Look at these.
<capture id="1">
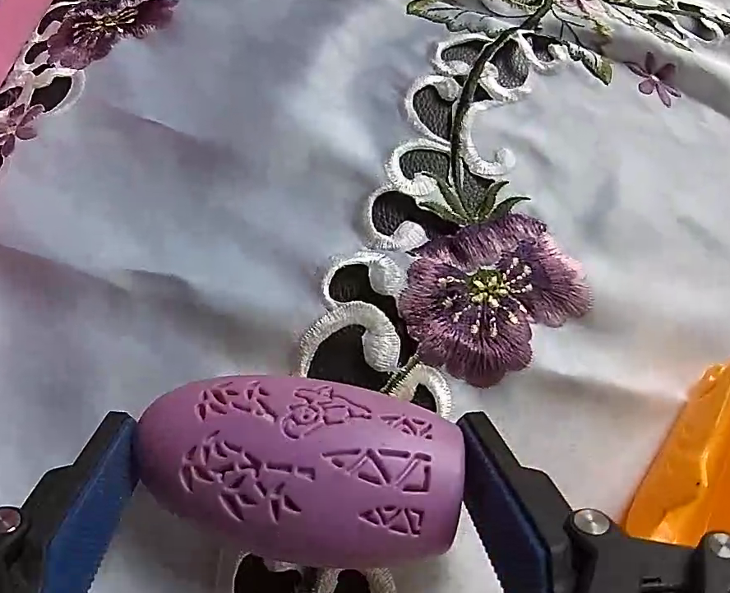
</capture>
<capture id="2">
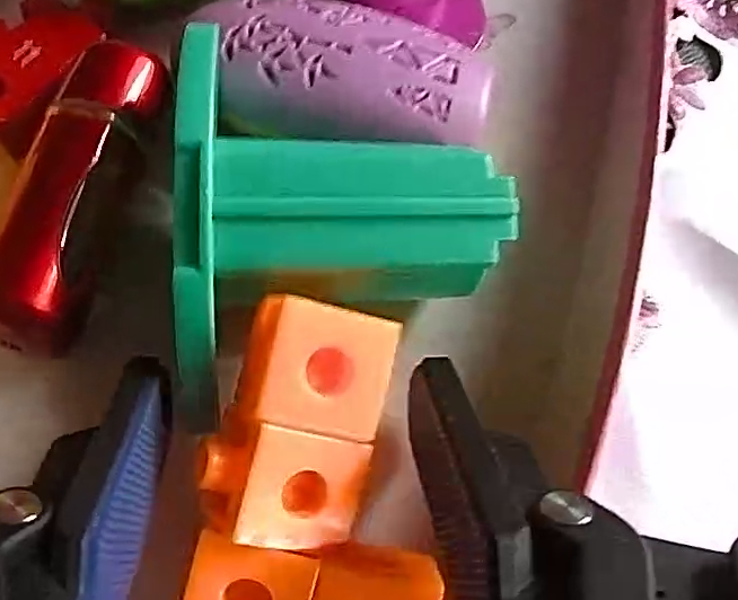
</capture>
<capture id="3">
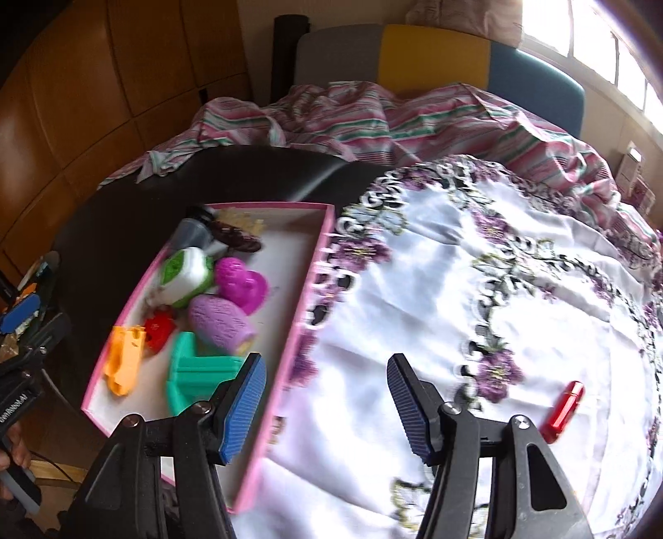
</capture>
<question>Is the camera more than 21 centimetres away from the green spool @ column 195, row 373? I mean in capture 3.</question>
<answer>Nope</answer>
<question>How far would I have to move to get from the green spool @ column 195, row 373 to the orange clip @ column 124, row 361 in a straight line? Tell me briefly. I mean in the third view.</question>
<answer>Looks like 9.2 centimetres.</answer>
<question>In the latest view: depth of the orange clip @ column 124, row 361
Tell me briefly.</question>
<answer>About 17.3 centimetres.</answer>
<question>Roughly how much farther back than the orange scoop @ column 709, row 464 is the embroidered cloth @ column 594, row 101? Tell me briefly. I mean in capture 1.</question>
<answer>7.7 centimetres behind.</answer>
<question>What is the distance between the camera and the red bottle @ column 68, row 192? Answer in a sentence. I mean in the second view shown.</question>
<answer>The depth is 12.3 centimetres.</answer>
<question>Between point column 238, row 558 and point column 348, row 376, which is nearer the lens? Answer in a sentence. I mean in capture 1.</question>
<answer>Point column 238, row 558 sits closer.</answer>
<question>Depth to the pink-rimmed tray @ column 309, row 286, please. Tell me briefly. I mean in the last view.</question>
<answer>20.7 centimetres.</answer>
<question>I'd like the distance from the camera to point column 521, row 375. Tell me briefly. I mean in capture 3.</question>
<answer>17.7 centimetres or so.</answer>
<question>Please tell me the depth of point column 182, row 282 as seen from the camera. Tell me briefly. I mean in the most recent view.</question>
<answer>Estimated at 20.4 centimetres.</answer>
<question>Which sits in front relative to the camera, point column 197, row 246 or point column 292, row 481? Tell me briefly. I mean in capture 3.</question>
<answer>Looks like point column 292, row 481.</answer>
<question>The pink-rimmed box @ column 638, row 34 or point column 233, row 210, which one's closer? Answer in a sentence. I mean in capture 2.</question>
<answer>That's point column 233, row 210.</answer>
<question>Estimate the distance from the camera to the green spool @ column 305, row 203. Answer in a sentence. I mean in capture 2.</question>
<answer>That's 11.5 centimetres.</answer>
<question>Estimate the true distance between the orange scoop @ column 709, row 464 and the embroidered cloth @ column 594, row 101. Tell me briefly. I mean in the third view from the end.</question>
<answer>Looks like 14.1 centimetres.</answer>
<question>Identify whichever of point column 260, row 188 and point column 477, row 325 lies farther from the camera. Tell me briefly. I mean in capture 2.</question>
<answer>Probably point column 477, row 325.</answer>
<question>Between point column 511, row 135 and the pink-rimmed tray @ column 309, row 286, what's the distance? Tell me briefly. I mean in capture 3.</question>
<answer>About 53.1 centimetres apart.</answer>
